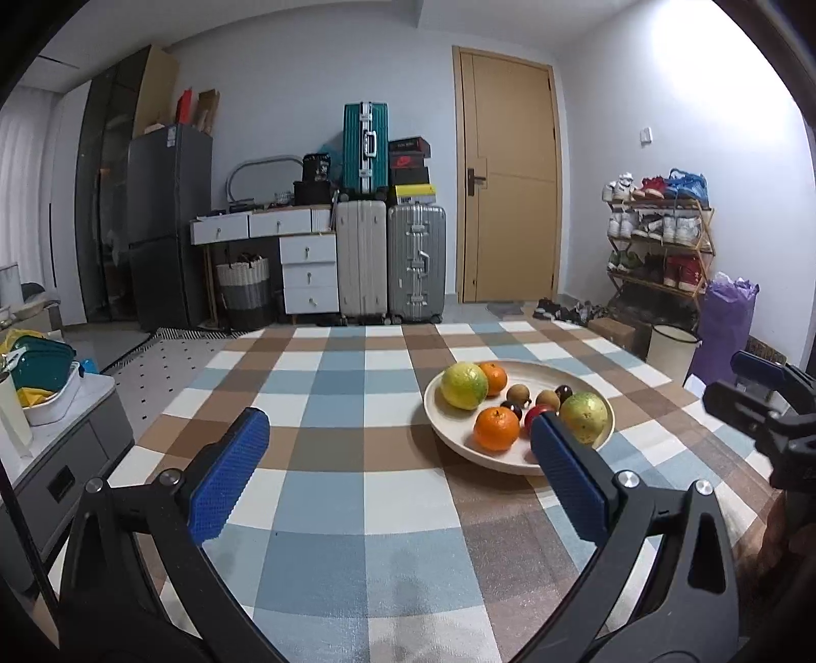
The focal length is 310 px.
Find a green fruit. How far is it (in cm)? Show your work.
Location: (463, 381)
Edges: (441, 379), (487, 391)
Span in pixels = √((487 - 441)² + (391 - 379)²) = 48 px
Real span ≈ 5.7 cm
Depth = focal length · real span / span in pixels = 310 · 5.7 / 48 = 36.8 cm
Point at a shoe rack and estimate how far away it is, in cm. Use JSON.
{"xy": [647, 203], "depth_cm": 142.0}
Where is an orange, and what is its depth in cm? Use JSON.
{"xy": [497, 427], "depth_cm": 29.2}
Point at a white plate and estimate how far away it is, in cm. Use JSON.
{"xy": [452, 422], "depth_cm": 35.2}
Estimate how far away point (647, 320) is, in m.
1.52
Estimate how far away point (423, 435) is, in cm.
33.7
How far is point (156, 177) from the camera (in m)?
1.68
